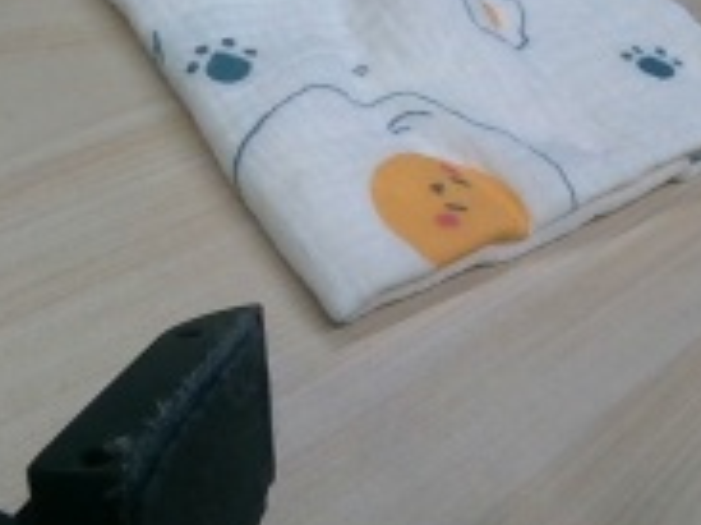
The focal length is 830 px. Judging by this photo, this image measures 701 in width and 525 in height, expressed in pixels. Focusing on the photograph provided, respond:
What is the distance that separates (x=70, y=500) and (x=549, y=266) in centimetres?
14.3

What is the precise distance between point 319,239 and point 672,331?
0.082m

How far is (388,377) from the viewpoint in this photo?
16.5cm

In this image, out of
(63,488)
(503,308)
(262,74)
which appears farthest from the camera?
(262,74)

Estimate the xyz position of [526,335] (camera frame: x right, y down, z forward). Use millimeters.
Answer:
(38, 16, 176)

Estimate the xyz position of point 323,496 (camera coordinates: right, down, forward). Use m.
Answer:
(-0.004, 0.041, 0.147)

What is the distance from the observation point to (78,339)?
0.164m

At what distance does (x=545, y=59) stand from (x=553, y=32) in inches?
0.51

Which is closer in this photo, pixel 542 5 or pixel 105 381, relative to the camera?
pixel 105 381

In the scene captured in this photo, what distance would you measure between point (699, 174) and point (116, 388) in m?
0.187

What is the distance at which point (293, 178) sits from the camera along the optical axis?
0.184 metres

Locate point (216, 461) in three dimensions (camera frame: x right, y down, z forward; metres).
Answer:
(-0.013, 0.019, 0.083)

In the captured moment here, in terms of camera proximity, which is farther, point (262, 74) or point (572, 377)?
point (262, 74)

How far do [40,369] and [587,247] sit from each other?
121mm

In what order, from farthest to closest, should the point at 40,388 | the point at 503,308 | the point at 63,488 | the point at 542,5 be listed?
the point at 542,5, the point at 503,308, the point at 40,388, the point at 63,488

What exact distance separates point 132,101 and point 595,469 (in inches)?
5.38

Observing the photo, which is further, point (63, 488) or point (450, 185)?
point (450, 185)

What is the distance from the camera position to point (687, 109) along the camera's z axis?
0.216 metres

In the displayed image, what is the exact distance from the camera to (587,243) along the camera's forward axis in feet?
0.648

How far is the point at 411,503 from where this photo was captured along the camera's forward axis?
148mm

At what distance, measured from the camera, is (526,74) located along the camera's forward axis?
218mm

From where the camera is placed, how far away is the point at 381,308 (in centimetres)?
17.7

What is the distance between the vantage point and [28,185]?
0.188 meters
